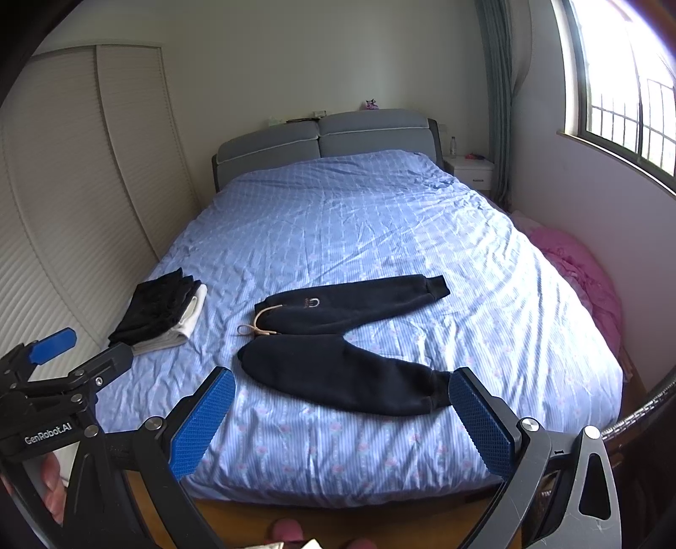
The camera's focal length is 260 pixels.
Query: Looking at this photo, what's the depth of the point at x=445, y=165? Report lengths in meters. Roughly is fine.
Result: about 1.98 meters
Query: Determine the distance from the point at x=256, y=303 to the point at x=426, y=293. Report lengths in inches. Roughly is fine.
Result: about 19 inches
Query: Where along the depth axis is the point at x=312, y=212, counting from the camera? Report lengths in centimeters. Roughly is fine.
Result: about 117 centimeters
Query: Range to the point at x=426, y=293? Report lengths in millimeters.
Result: about 660 millimeters
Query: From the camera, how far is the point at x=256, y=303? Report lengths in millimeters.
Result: about 743 millimeters
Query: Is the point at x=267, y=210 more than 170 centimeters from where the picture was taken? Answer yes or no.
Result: no
